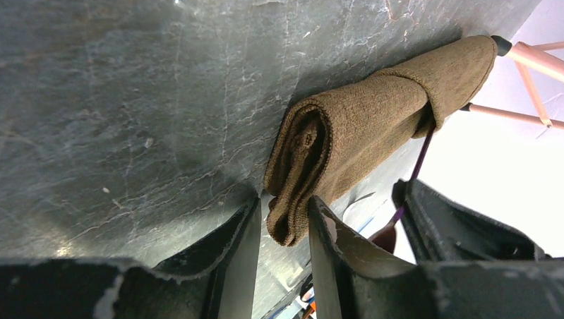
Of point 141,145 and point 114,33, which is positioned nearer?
point 114,33

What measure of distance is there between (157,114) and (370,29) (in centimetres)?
9.4

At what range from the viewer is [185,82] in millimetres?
73

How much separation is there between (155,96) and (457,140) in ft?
2.61

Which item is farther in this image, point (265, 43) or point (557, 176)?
point (557, 176)

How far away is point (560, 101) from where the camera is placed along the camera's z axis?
596 millimetres

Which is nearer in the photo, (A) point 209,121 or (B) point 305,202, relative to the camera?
(A) point 209,121

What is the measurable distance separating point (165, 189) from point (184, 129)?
22 millimetres

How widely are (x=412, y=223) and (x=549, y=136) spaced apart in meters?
0.67

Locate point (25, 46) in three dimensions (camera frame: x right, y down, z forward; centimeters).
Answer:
(-3.9, -1.7, 4.6)

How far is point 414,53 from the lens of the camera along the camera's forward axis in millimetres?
188

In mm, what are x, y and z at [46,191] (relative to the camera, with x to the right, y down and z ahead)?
(-49, 7, 64)

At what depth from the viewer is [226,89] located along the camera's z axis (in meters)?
0.09

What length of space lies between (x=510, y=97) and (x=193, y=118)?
2.515 ft

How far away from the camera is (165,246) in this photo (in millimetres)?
116

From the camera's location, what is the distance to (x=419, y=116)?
205mm

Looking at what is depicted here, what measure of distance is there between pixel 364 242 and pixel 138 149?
65 millimetres

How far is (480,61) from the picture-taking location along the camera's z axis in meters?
0.23

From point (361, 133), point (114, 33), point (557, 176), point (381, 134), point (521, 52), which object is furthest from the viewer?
point (557, 176)

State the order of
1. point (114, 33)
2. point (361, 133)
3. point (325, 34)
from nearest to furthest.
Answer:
point (114, 33) → point (325, 34) → point (361, 133)

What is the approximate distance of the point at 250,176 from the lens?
13.0 cm

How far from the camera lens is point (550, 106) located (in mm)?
607

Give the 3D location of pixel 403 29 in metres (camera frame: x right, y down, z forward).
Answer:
(0.061, -0.065, 0.151)
